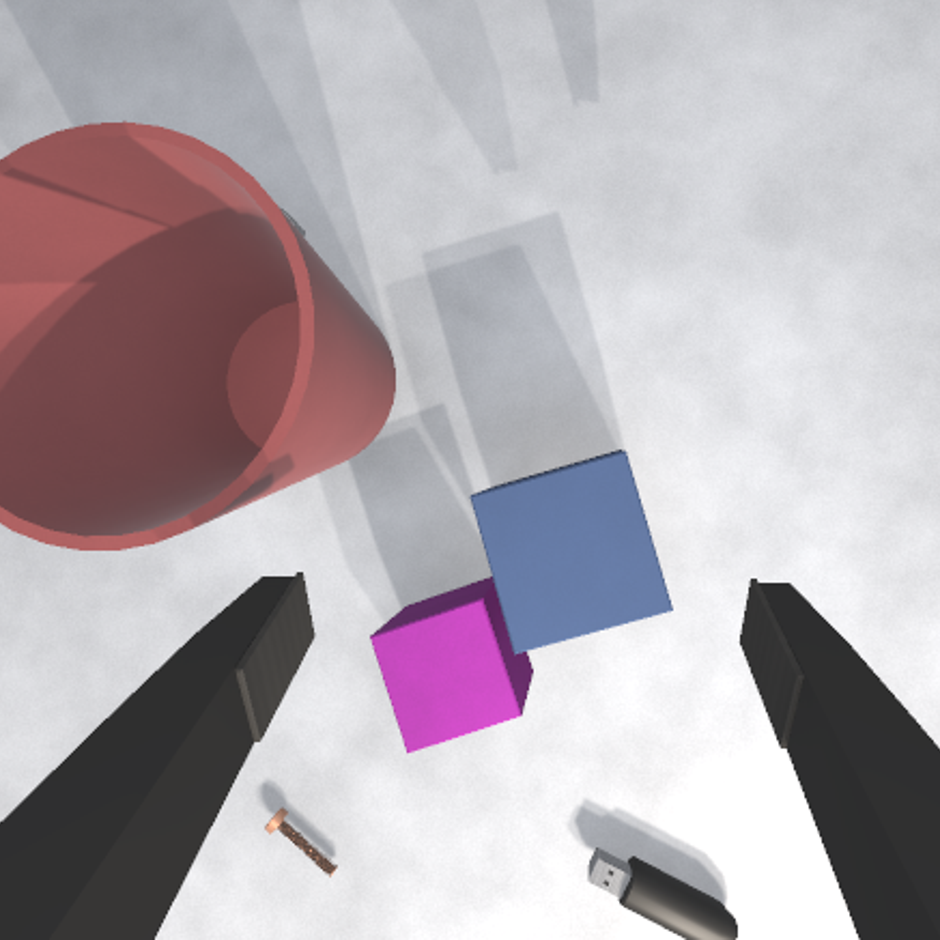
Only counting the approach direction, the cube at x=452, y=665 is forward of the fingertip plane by 34 mm.
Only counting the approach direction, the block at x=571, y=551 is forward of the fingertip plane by 39 mm.
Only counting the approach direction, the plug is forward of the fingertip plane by 17 mm.
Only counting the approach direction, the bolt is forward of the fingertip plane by 34 mm.
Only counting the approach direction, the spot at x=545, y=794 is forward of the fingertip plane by 41 mm.
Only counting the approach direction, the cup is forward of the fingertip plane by 75 mm.
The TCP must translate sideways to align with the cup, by 119 mm left.
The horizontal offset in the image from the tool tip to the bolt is 82 mm left.
